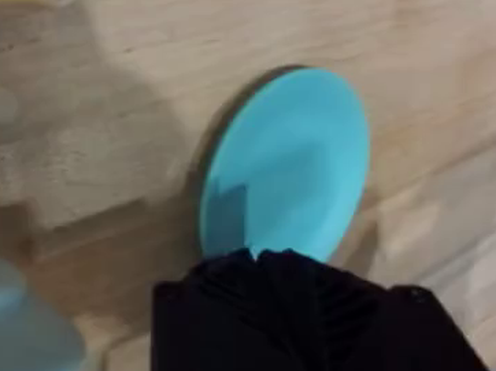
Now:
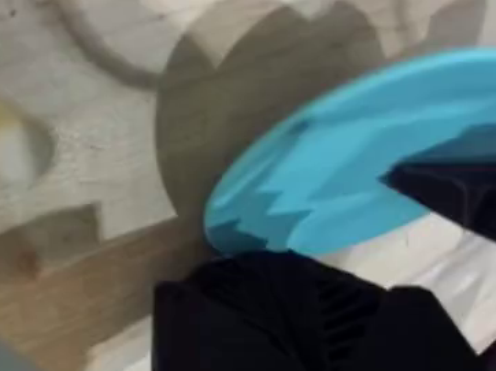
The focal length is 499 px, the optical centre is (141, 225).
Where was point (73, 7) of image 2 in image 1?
[57, 42]
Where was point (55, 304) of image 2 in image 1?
[49, 286]
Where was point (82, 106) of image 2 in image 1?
[67, 118]
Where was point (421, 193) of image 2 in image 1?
moved
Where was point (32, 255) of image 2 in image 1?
[28, 240]
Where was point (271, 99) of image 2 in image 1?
[230, 117]
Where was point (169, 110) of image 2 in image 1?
[139, 124]
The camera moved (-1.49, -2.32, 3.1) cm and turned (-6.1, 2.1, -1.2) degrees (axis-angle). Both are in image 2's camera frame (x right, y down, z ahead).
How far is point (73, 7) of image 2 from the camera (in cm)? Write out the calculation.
Match in image 1: (57, 42)
Lens distortion: small
Without the rotation = (57, 42) rotated by (6.1, -2.1, 1.2) degrees = (38, -25)
Parallax in x = 38 - 73 = -35 px
Pixels from centre = 38 - 141 = -103 px
Depth = (focal length * move right - pixels from centre * move ahead) / parallax = (499 * (-1.49) - (-103) * 3.1) / (-35) = (-743.51 - (-319.3)) / (-35) = -424.21 / (-35) = 12.1 cm
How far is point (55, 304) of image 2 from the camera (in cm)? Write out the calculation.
Match in image 1: (49, 286)
Lens distortion: small
Without the rotation = (49, 286) rotated by (6.1, -2.1, 1.2) degrees = (30, 231)
Parallax in y = 231 - 304 = -73 px
Pixels from centre = 231 - 225 = 6 px
Depth = (focal length * move down - pixels from centre * move ahead) / parallax = (499 * (-2.32) - 6 * 3.1) / (-73) = (-1157.68 - 18.6) / (-73) = -1176.28 / (-73) = 16.1 cm
